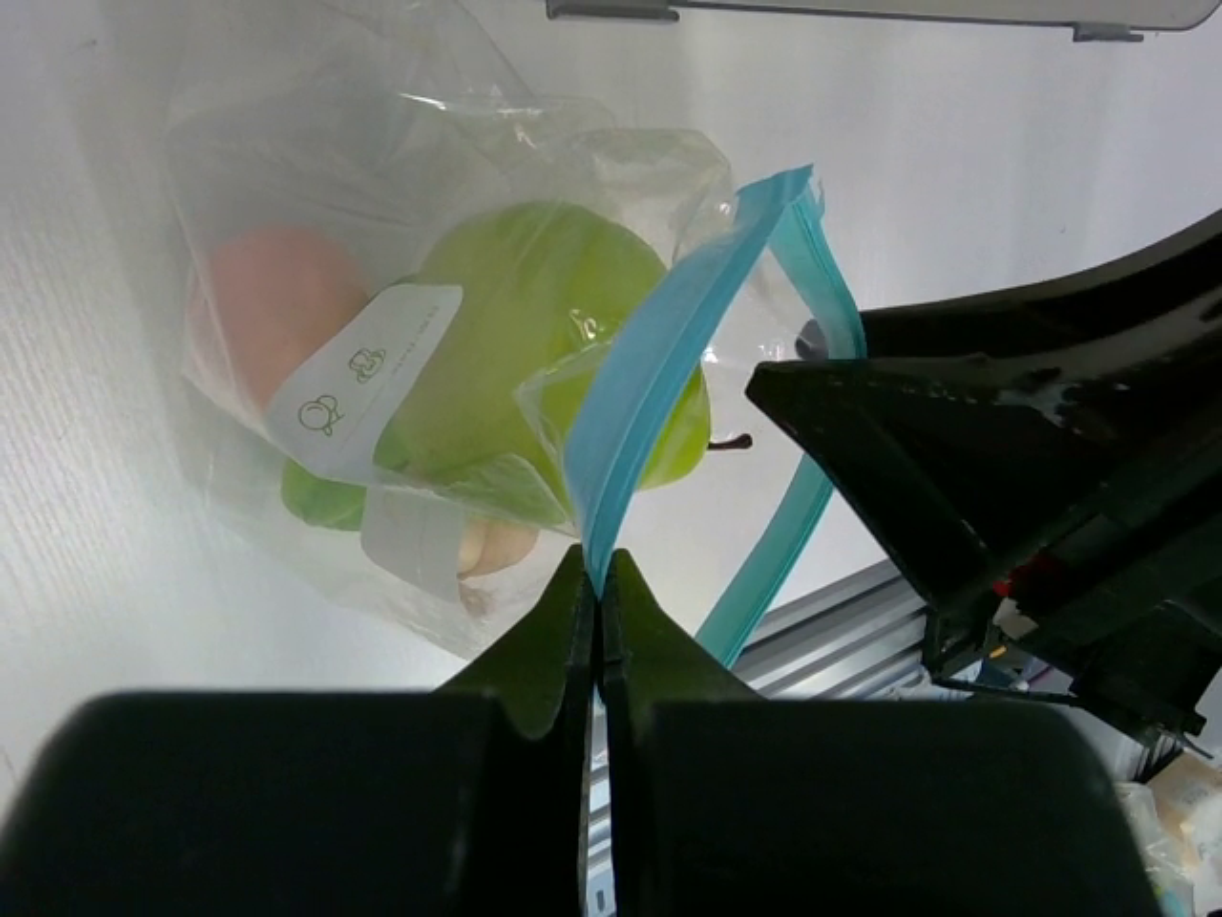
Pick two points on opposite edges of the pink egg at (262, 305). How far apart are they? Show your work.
Real size ≈ 4.9 cm
Edge pixels: (223, 345), (327, 239)
Size in pixels = √((327 − 223)² + (345 − 239)²) = 148 px
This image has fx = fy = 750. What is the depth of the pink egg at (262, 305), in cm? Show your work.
Depth = focal length × real size ÷ size in pixels = 750 × 4.9 ÷ 148 = 24.8 cm
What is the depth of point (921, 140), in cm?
37.2
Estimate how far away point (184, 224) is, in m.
0.232
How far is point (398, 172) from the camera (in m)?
0.258
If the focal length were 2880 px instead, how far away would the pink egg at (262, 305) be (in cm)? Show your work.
Depth = focal length × real size ÷ size in pixels = 2880 × 4.9 ÷ 148 = 95.4 cm
